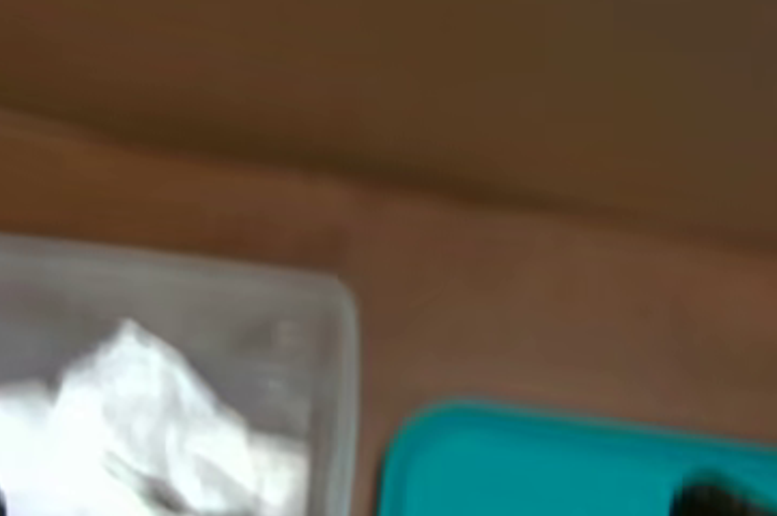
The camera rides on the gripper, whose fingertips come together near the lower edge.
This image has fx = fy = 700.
The axial distance from the jaws to the teal tray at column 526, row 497 is two hundred thirty-three millimetres.
To center on the teal tray, the arm must translate right.
